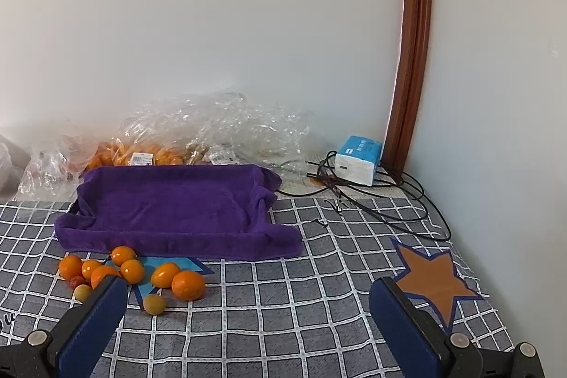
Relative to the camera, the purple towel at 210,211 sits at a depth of 19 inches.
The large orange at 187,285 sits 13 inches from the camera.
